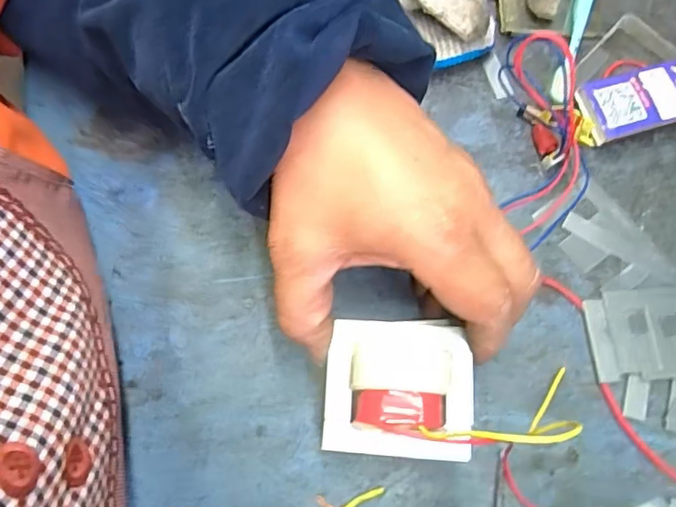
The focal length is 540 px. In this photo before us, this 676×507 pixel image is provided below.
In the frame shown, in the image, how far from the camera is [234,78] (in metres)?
0.216

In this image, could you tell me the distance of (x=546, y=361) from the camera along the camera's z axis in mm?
287

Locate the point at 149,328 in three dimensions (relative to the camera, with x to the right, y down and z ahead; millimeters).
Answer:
(-101, 40, 296)

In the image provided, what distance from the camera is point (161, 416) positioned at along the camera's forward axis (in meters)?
0.282

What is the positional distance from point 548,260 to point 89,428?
9.47 inches

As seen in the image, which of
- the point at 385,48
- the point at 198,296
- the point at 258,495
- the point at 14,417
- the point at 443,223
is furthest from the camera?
the point at 198,296

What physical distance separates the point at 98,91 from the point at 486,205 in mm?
209

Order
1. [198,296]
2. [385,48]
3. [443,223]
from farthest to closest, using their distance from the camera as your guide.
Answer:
[198,296] → [385,48] → [443,223]

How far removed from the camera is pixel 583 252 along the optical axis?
30.4 centimetres

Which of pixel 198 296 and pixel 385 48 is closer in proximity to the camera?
pixel 385 48

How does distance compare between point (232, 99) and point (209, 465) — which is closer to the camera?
point (232, 99)

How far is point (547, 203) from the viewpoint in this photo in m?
0.310

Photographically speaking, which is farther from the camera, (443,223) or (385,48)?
(385,48)

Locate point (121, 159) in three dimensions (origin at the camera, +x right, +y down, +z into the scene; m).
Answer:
(-0.129, -0.056, 0.327)

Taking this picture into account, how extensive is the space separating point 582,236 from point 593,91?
3.38 inches

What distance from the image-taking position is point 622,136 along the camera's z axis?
31.5 cm

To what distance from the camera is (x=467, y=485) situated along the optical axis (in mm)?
270

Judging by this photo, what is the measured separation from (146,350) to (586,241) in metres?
0.251

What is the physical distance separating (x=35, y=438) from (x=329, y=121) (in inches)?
5.99

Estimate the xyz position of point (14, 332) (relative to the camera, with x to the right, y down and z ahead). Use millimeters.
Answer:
(-116, 28, 198)

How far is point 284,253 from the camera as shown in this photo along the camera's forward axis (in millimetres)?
232

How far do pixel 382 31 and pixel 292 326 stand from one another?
13.1 centimetres

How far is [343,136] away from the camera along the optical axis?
21.8 centimetres
